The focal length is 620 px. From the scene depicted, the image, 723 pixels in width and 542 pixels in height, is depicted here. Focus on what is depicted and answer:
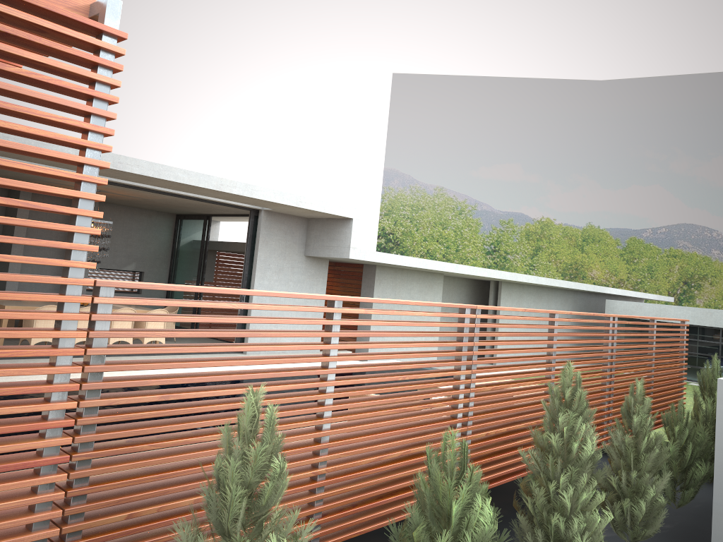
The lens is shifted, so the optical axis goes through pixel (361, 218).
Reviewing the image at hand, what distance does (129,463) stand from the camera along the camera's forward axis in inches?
129

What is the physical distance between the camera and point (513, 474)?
6.47m

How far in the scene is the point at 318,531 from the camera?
4.34 metres

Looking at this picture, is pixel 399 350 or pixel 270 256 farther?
pixel 399 350

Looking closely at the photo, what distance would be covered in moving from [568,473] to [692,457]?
379 centimetres

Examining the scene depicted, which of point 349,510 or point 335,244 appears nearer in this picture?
point 349,510

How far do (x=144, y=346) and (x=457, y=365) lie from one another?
3076 mm

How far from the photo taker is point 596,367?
8.03 meters

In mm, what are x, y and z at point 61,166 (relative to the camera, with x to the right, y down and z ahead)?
(-4938, -865, 10281)

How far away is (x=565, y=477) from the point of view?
5.27 m

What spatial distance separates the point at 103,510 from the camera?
327cm

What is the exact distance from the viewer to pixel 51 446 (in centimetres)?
298

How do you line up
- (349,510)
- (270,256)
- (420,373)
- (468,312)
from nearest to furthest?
(349,510) → (420,373) → (468,312) → (270,256)

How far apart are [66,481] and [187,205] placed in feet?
40.5

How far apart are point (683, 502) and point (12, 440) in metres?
8.05

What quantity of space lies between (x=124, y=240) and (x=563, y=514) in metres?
14.2

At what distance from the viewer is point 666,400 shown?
10.5m

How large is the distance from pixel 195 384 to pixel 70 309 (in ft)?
23.7

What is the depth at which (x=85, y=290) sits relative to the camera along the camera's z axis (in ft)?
50.2

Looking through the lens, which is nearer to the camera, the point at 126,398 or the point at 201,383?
the point at 126,398

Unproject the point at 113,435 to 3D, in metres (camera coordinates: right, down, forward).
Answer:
(-1.27, 1.12, 3.20)

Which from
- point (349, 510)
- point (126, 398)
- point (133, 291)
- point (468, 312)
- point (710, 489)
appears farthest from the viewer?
point (133, 291)

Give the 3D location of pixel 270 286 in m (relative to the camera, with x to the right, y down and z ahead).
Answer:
(-2.11, 1.56, 14.39)
